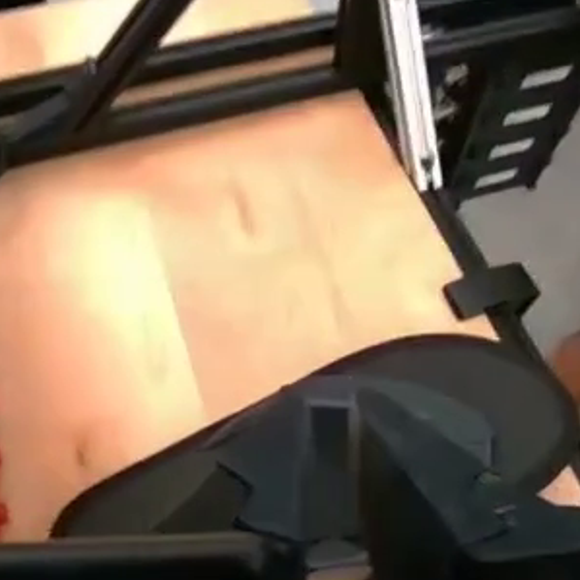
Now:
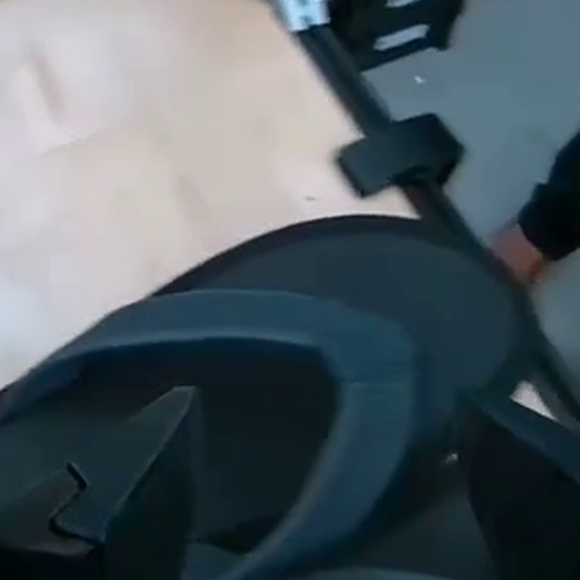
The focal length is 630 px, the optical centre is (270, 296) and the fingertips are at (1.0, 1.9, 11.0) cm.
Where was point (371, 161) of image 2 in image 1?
[468, 295]
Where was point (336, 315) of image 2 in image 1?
[439, 401]
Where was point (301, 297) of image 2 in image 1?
[419, 390]
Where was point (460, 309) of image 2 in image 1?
[522, 411]
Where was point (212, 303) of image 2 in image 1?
[356, 383]
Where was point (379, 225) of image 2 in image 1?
[470, 343]
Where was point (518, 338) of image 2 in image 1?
[564, 433]
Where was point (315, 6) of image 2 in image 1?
[436, 172]
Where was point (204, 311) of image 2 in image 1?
[350, 388]
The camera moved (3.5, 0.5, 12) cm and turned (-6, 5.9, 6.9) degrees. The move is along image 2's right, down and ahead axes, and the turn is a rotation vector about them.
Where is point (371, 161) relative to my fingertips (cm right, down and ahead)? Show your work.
Match in image 1: (468, 295)
Lens distortion: small
With the camera's turn undone = (468, 295) rotated by (6, -5.9, -6.9) degrees = (395, 210)
Disparity in y = 210 - 161 = 49 px
Pixels from centre = 210 - 296 = -86 px
Depth = (focal length · move down - pixels from centre · move ahead) / disparity = (630 · 0.5 - (-86) · 12) / 49 = (315 - (-1032)) / 49 = 1347 / 49 = 27.5 cm
Right of the camera = (x - centre x) · depth / focal length = (371 - 270) · 27.5 / 630 = 4.4 cm
Down from the camera = (y - centre y) · depth / focal length = (161 - 296) · 27.5 / 630 = -5.9 cm
Offset = (right, down, depth) - fingertips = (4.4, -5.9, 27.5) - (1.0, 1.9, 11.0) = (3.4, -7.8, 16.5) cm
If I closed now, would that point be between the fingertips? no
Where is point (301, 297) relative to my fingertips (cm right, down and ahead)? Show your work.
Match in image 1: (419, 390)
Lens distortion: small
With the camera's turn undone = (419, 390) rotated by (6, -5.9, -6.9) degrees = (357, 308)
Disparity in x = 357 - 301 = 56 px
Pixels from centre = 357 - 270 = 87 px
Depth = (focal length · move right - pixels from centre · move ahead) / disparity = (630 · 3.5 - 87 · 12) / 56 = (2205 - 1044) / 56 = 1161 / 56 = 20.7 cm
Right of the camera = (x - centre x) · depth / focal length = (301 - 270) · 20.7 / 630 = 1.0 cm
Down from the camera = (y - centre y) · depth / focal length = (297 - 296) · 20.7 / 630 = 0.0 cm
Offset = (right, down, depth) - fingertips = (1.0, 0.0, 20.7) - (1.0, 1.9, 11.0) = (0.0, -1.9, 9.7) cm
If I closed now, would that point be between the fingertips? no
